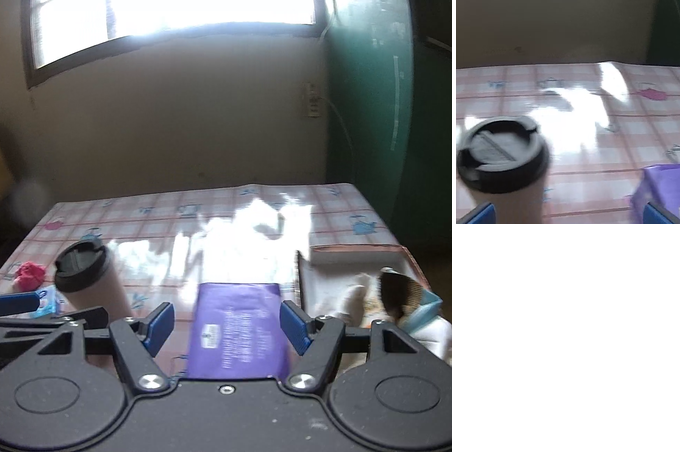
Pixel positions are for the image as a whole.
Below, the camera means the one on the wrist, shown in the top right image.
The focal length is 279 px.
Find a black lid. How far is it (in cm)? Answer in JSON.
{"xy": [504, 179], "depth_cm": 19.8}
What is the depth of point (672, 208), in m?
0.233
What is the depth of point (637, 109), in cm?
47.4
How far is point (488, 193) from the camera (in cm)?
20.0
